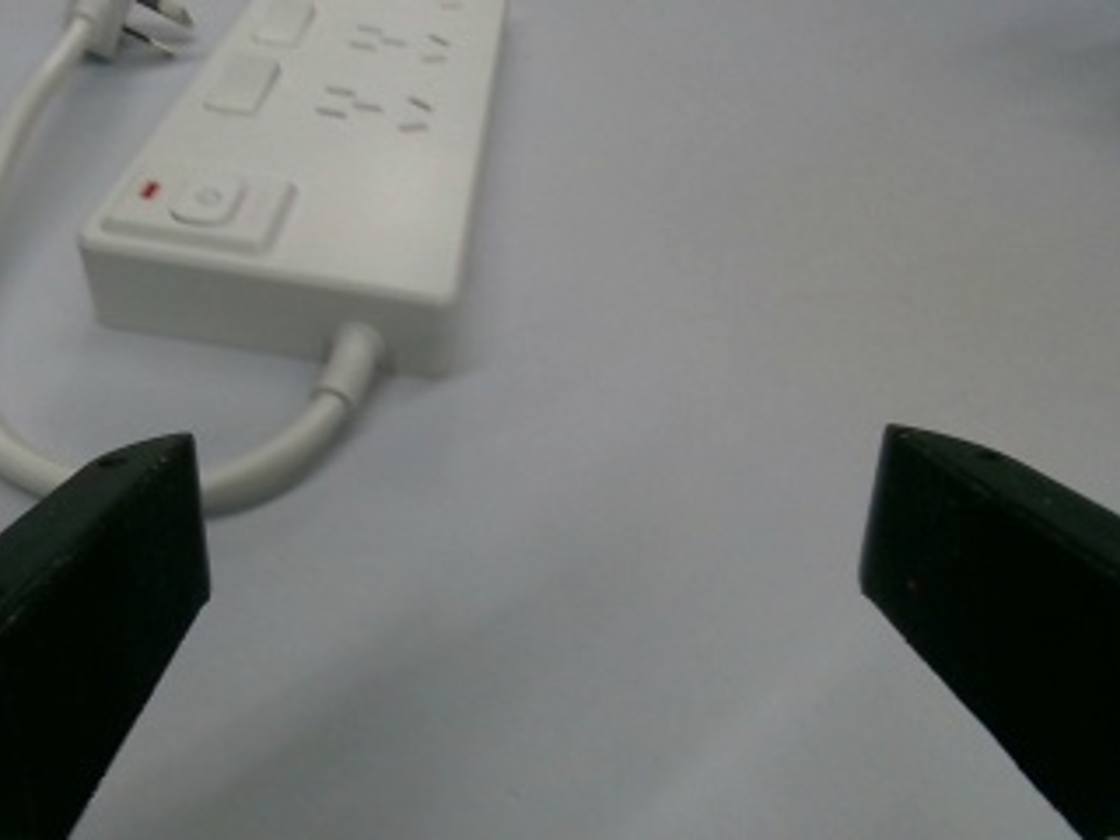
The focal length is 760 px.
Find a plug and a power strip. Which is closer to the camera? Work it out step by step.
Plug: at (106, 33), depth ≈ 24.6 cm
Power strip: at (278, 229), depth ≈ 17.7 cm
Compare the depths: 17.7 < 24.6
Closer: power strip
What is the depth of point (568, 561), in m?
0.16
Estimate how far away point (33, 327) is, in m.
0.18
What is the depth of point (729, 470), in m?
0.18
